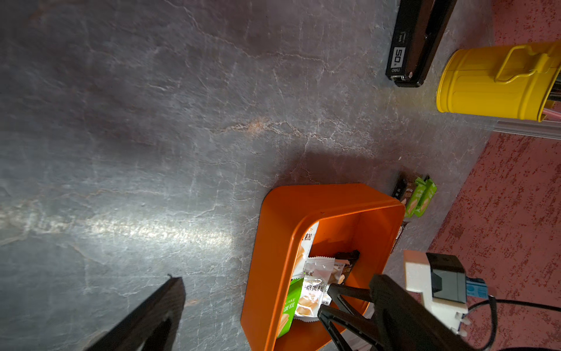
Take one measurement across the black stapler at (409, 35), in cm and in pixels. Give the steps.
Real span ≈ 5.2 cm
Endpoints: (393, 29), (437, 47)
Apparent span = sqrt((437 - 393)^2 + (47 - 29)^2) = 48 px
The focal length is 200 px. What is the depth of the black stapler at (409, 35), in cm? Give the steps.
Depth = focal length * real span / apparent span = 200 * 5.2 / 48 = 21.7 cm
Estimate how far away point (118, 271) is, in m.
0.14
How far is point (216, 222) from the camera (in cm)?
17.7
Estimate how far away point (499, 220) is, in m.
0.57
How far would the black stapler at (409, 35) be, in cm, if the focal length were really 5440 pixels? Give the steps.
Depth = focal length * real span / apparent span = 5440 * 5.2 / 48 = 589.3 cm
